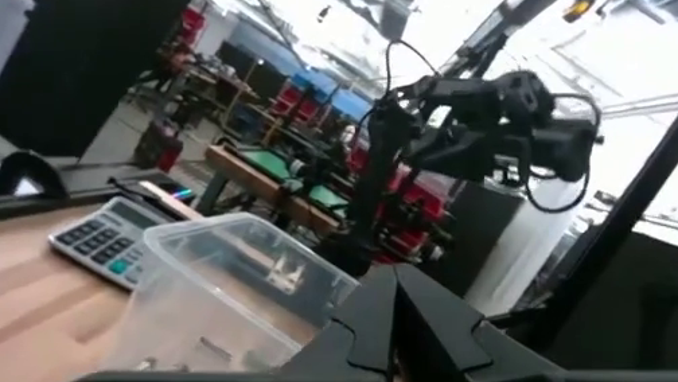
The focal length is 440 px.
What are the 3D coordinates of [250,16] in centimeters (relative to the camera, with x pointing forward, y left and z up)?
(524.1, 102.8, 204.2)

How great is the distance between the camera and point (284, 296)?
68.1cm

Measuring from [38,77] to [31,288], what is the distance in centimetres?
280.0

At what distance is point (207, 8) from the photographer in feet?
17.10

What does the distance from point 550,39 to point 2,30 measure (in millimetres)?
3911

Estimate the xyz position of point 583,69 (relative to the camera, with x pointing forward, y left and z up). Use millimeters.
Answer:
(3980, -2273, 1132)

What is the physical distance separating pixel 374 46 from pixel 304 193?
383.4cm

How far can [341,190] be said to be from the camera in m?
2.18

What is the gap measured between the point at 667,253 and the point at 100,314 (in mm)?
2913

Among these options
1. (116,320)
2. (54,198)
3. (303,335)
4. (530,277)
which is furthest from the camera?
(530,277)

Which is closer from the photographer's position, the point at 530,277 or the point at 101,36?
the point at 101,36

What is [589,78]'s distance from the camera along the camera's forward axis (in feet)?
13.03

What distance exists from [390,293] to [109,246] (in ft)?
1.81

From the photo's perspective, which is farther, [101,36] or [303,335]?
[101,36]

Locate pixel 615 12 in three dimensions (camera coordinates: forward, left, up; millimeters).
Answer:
(3064, -1982, 1278)

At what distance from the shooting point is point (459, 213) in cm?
464.7

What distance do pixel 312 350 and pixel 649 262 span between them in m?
3.06

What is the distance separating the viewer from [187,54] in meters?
5.16

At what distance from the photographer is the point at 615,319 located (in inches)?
95.78

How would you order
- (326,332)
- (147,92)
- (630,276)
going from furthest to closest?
(147,92) > (630,276) > (326,332)

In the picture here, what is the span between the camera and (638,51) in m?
3.19

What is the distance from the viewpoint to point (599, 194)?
4.37 meters

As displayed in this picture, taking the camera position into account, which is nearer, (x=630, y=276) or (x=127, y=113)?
(x=630, y=276)
